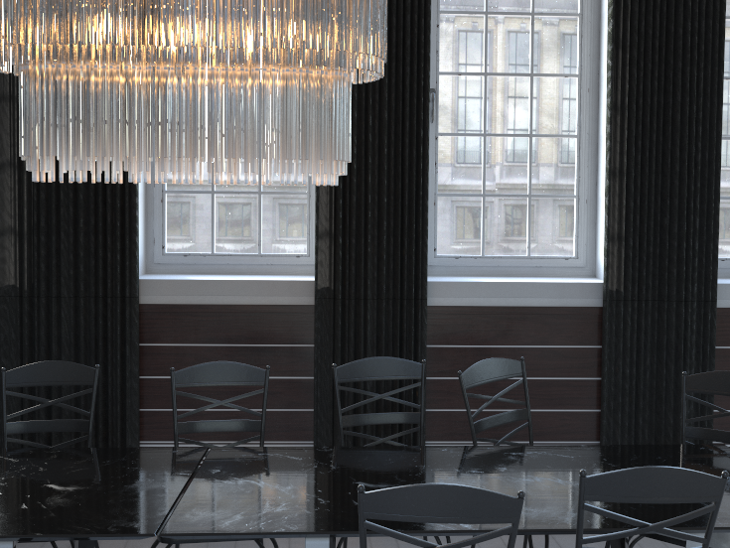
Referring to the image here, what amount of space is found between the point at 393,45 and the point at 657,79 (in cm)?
141

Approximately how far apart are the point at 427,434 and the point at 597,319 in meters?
1.11

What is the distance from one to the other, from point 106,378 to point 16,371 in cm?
99

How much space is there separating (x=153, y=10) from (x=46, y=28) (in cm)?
32

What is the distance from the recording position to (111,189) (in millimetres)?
4610

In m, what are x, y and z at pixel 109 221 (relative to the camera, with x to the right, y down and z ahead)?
(-1.31, -0.27, 4.61)

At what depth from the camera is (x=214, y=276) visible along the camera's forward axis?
16.1 ft

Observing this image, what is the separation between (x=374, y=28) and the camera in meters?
2.71

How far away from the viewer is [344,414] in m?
4.69

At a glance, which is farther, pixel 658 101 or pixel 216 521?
pixel 658 101

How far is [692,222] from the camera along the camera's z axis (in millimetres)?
4591

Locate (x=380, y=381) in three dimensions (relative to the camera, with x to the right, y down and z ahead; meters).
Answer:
(0.09, 0.57, 4.67)

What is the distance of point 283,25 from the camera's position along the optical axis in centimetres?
262

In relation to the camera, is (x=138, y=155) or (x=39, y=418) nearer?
(x=138, y=155)

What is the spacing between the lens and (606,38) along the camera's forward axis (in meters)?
4.77

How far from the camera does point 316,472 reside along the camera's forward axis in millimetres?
3081

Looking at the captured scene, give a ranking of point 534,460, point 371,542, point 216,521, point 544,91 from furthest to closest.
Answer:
point 544,91 > point 371,542 > point 534,460 > point 216,521

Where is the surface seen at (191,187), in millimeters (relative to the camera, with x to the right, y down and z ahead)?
(-983, -494, 5029)

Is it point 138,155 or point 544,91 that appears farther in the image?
point 544,91

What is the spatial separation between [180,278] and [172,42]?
223 cm

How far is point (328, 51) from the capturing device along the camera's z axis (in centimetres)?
267

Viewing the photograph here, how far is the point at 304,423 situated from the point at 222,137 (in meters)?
2.38

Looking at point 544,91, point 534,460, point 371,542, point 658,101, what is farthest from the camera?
point 544,91
